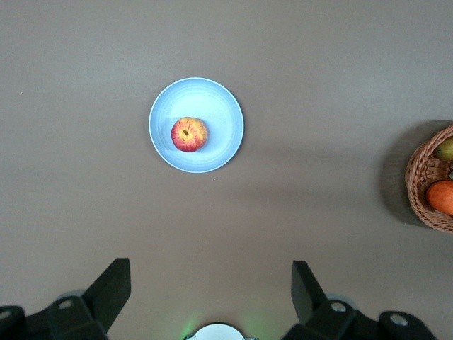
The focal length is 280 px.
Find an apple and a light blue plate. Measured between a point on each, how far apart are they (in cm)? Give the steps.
Apple: pixel (189, 131), depth: about 54.1 cm
Light blue plate: pixel (200, 98), depth: about 58.2 cm
Offset across the image: about 7.8 cm
Depth offset = 58.2 - 54.1 = 4.1 cm
Total distance = sqrt(offset across the image^2 + depth offset^2) = sqrt(7.8^2 + 4.1^2) = 8.8 cm
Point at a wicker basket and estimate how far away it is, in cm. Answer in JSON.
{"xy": [425, 169], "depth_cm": 59.9}
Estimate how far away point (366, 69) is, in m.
0.576
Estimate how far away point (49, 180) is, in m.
0.625
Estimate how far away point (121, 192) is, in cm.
63.3
